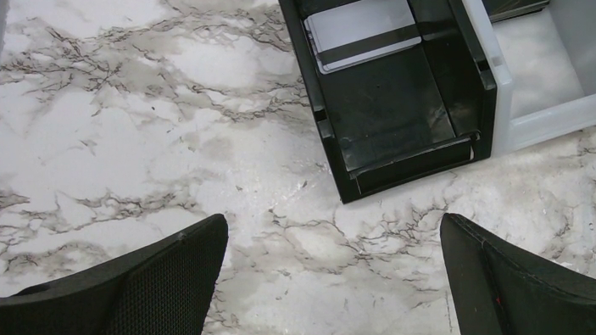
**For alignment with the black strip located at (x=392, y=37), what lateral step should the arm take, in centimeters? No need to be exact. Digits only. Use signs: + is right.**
4

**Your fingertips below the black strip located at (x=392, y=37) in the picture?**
yes

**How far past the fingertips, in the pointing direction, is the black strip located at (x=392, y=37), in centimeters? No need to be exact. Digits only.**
22

